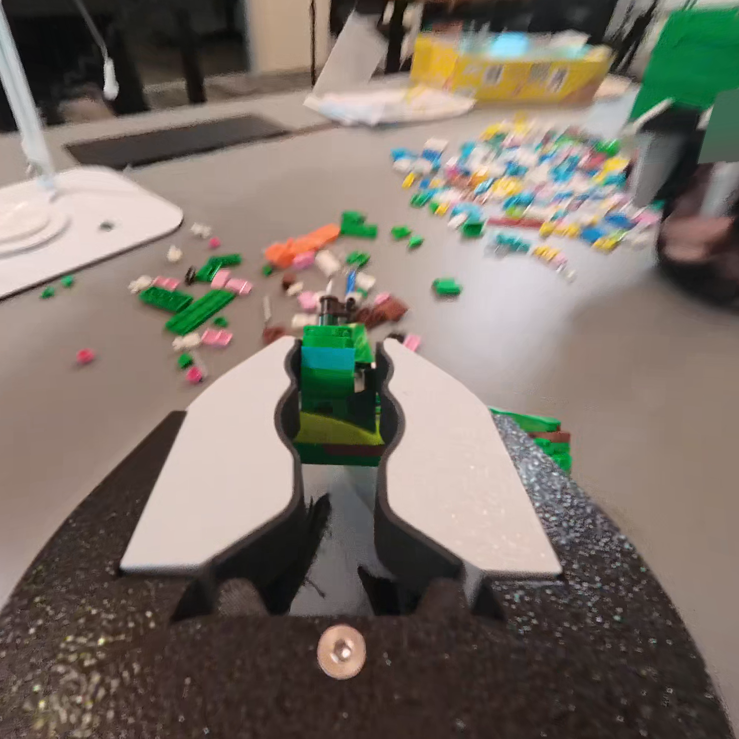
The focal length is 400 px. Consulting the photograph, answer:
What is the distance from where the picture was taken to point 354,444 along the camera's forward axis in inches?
5.16

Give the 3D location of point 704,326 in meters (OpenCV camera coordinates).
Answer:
(0.223, -0.029, 0.293)

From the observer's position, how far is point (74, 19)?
117.4 centimetres

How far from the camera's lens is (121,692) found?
0.142 feet

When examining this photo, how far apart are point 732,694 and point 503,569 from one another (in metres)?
0.150

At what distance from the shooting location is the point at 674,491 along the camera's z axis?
0.653 feet

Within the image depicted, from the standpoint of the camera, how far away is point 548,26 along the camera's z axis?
1.983 metres

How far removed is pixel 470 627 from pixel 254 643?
0.028 metres

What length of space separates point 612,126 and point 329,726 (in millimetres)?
785

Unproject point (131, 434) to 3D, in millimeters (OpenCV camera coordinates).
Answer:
(-117, 32, 187)

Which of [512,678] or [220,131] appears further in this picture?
[220,131]

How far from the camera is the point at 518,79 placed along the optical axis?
0.670 metres

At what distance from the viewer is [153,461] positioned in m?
0.077

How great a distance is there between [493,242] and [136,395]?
296 millimetres

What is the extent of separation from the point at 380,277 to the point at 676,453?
20.1 centimetres

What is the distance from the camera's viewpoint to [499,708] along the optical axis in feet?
0.152

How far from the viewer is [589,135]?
57.1cm

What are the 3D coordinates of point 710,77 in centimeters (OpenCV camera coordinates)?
(43.9, -38.0, 56.9)

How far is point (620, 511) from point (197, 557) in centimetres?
19.0
